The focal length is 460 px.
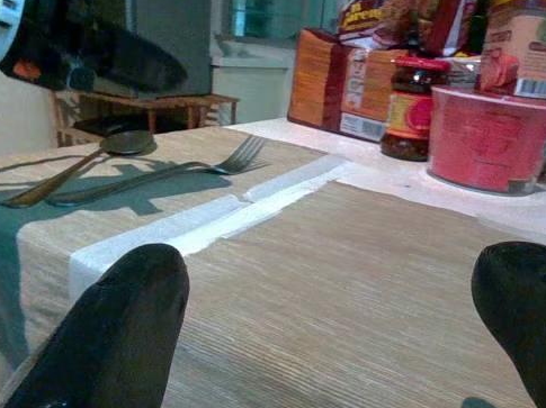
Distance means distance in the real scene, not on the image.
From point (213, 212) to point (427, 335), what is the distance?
156 millimetres

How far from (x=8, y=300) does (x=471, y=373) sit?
23.5 cm

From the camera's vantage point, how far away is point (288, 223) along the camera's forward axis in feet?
0.924

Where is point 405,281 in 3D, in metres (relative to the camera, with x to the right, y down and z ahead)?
(0.066, 0.038, 0.219)

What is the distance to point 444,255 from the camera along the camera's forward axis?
252mm

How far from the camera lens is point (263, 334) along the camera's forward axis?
172 mm

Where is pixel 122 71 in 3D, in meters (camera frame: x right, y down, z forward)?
(-0.081, -0.072, 0.252)

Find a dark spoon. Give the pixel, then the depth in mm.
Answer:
[125,143], 407 mm

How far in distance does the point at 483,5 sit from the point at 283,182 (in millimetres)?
334

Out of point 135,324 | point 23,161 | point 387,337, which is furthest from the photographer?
point 23,161

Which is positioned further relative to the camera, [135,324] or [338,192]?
[338,192]

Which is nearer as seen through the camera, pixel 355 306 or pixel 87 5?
pixel 355 306

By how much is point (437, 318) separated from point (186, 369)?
0.107 meters

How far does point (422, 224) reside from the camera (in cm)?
30.1

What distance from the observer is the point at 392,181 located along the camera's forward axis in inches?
16.06

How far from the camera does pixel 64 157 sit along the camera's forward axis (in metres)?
0.365

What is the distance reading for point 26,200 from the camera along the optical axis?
0.910ft

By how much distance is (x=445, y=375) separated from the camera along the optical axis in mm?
154
